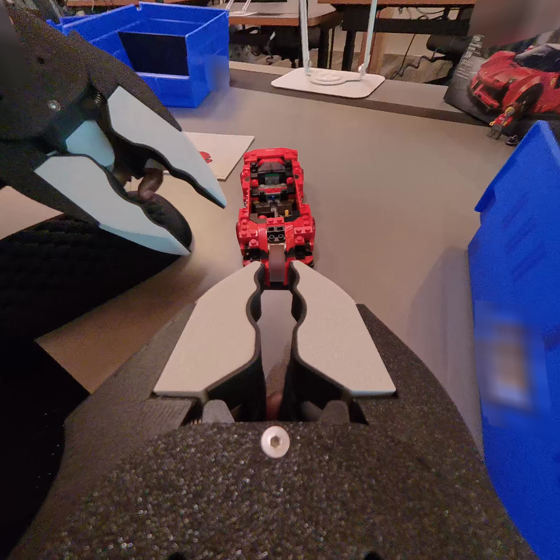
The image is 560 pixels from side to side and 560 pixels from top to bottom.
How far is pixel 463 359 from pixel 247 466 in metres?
0.174

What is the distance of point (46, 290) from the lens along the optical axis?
182 millimetres

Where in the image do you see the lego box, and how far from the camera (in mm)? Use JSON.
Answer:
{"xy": [512, 82], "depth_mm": 331}

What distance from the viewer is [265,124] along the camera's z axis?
40.8 cm

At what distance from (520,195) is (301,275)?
0.152 meters

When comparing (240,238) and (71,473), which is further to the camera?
(240,238)

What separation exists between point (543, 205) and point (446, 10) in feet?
5.748

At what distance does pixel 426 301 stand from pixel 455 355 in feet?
0.144

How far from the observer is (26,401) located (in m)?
0.153

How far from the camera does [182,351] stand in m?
0.075

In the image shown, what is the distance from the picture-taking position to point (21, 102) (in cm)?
12.7

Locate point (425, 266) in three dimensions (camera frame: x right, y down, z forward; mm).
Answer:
(129, -12, 209)

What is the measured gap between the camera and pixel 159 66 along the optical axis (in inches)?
20.61

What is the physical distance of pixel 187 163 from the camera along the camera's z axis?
0.537ft

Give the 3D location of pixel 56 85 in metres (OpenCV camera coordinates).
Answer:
(-0.126, -0.109, 0.132)

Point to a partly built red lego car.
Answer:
(275, 206)

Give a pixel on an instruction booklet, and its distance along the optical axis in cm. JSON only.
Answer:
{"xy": [224, 151], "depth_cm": 35.2}

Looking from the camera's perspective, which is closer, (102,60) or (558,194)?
(558,194)

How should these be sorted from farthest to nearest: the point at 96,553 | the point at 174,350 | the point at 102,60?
the point at 102,60, the point at 174,350, the point at 96,553

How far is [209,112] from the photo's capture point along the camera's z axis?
0.450m
